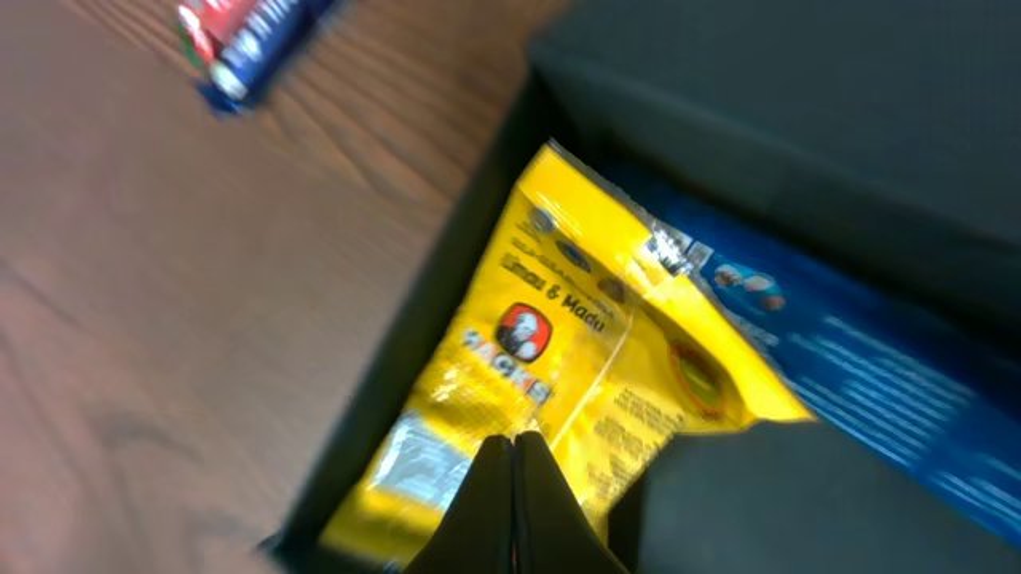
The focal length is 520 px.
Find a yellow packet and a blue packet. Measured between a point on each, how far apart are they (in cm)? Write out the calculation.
Yellow packet: at (591, 356), depth ≈ 15.8 cm
Blue packet: at (884, 369), depth ≈ 14.3 cm
Difference in the image plane ≈ 7.9 cm
Depth difference = 15.8 − 14.3 = 1.5 cm
Straight-line distance = √(difference in the image plane² + depth difference²) = √(7.9² + 1.5²) = 8.0 cm
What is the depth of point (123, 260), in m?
0.33
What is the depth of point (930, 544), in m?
0.17
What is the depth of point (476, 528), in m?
0.06
